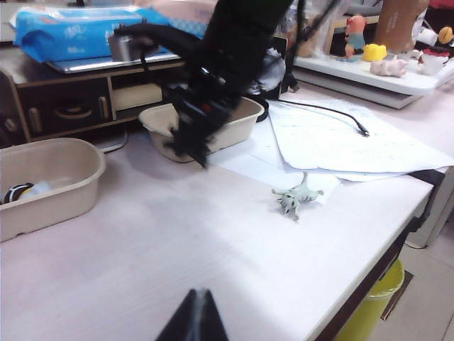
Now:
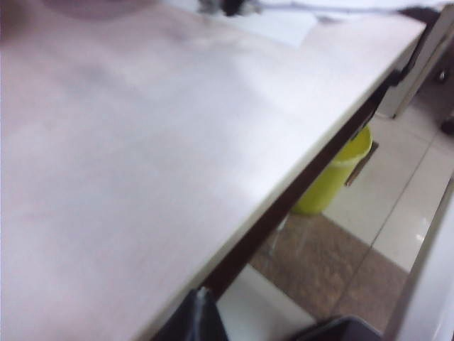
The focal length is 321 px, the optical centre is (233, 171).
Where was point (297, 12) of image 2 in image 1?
[323, 173]
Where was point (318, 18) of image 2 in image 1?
[340, 179]
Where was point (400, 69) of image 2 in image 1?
[418, 217]
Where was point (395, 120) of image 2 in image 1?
[428, 250]
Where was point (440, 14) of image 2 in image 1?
[444, 174]
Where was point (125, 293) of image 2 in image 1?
out of view
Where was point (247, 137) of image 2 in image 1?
[288, 284]
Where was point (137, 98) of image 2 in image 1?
[200, 246]
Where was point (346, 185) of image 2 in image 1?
[382, 319]
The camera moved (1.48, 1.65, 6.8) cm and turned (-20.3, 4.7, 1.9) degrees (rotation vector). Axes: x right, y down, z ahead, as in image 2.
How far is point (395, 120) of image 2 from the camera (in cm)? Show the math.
Match in image 1: (428, 250)
Lens distortion: small
Without the rotation = (428, 250) rotated by (20.3, -4.7, -1.9) degrees = (391, 128)
Shift in y = 128 - 120 = 8 px, too small to triangulate
Estimated depth ≈ 132.7 cm
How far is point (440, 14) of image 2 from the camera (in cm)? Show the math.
Match in image 1: (444, 174)
Lens distortion: small
Without the rotation = (444, 174) rotated by (20.3, -4.7, -1.9) degrees = (418, 52)
Shift in y = 52 - 14 = 38 px
Pixels from centre = 52 - 171 = -119 px
Depth = (focal length * move down - pixels from centre * move ahead) / shift = (321 * 1.65 - (-119) * 6.8) / 38 = (529.65 - (-809.2)) / 38 = 1338.85 / 38 = 35.2 cm
